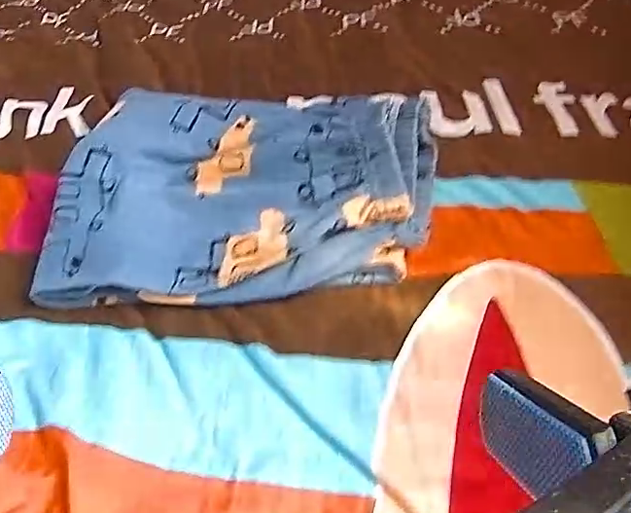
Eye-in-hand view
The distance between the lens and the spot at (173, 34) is 0.69 m.
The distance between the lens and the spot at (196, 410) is 0.37 m.
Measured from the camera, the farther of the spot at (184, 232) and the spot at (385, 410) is the spot at (184, 232).
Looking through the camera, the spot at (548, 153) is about 0.48 m away.
